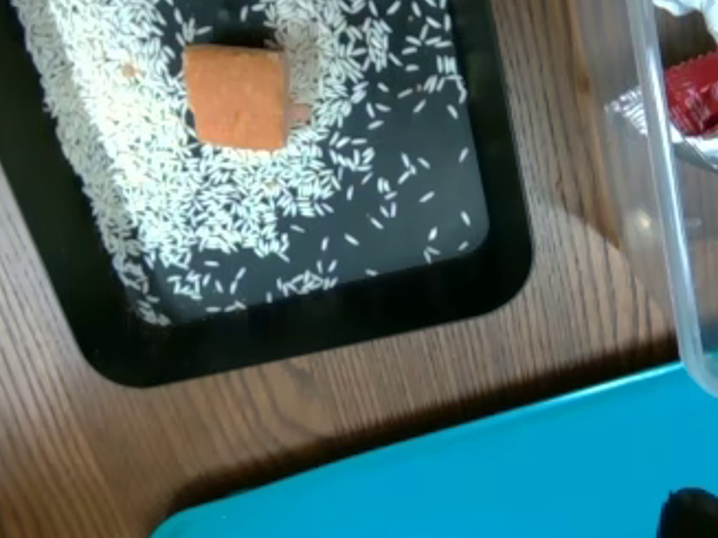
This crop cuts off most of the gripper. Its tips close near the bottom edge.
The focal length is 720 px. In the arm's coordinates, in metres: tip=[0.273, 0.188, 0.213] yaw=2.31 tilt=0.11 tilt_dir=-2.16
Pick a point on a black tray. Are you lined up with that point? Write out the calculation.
Black tray: pixel (497, 284)
Going straight down, the gripper lands at: (333, 169)
Gap right in the picture ≈ 0.068 m
Gap up in the picture ≈ -0.041 m
Picture right, in the arm's axes = (cos(yaw), sin(yaw)) = (cos(2.31), sin(2.31)) = (-0.674, 0.739)
Picture up, in the arm's axes = (-sin(yaw), cos(yaw)) = (-0.739, -0.674)
Move = gap right · picture right + gap up · picture up = 0.068 · (-0.674, 0.739) + (-0.041) · (-0.739, -0.674) = (-0.016, 0.078) m
Target = tip + move = (0.273, 0.188) + (-0.016, 0.078) = (0.257, 0.266) m
Distance to move = √((-0.016)² + 0.078²) = 0.080 m
Lined up (within 0.02 m)? 0.080 ≥ 0.02, so no
